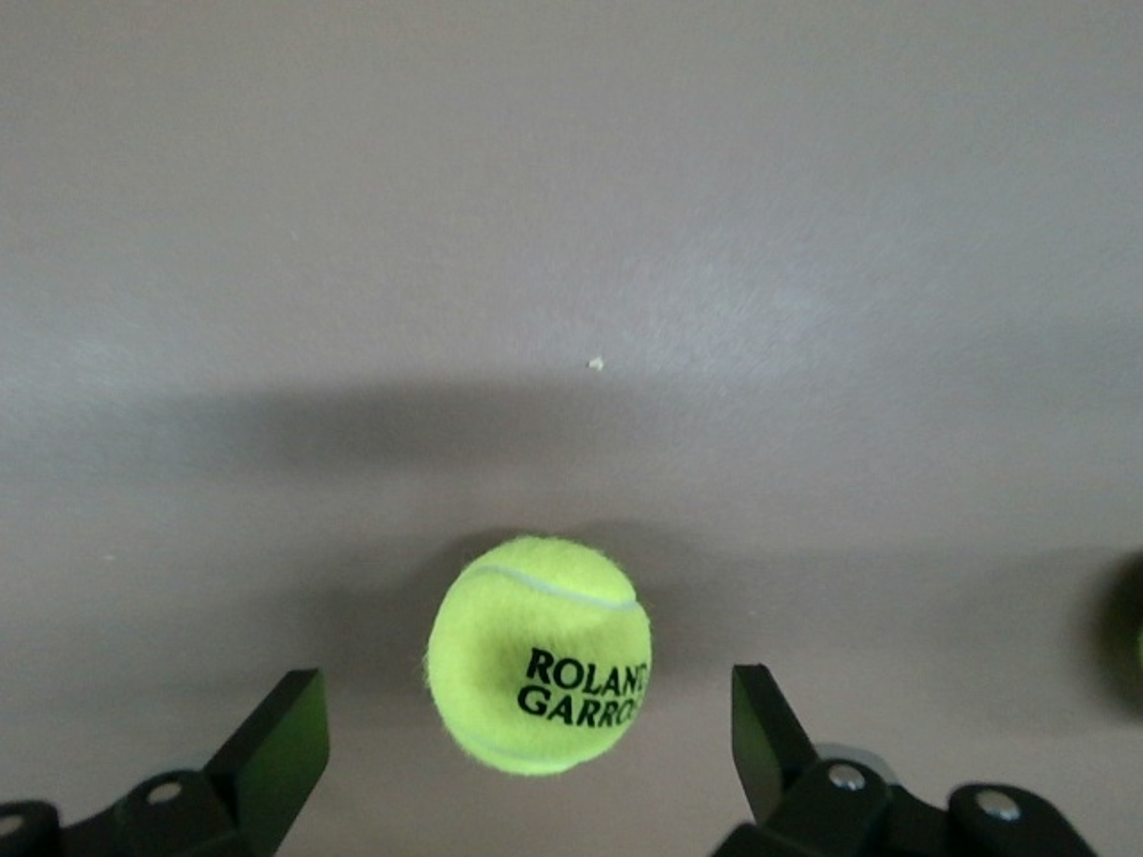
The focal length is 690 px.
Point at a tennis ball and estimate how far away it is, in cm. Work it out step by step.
Position in the image: (538, 661)
Opposite edges: (502, 770), (577, 545)
Size in the image = sqrt((577 - 502)**2 + (770 - 545)**2) = 237 px
Real size ~ 6.6 cm
Distance from the camera = focal length * real size / size in the image = 690 * 6.6 / 237 = 19.2 cm
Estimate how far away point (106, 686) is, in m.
0.241
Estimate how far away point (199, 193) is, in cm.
22.7
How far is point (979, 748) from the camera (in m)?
0.244
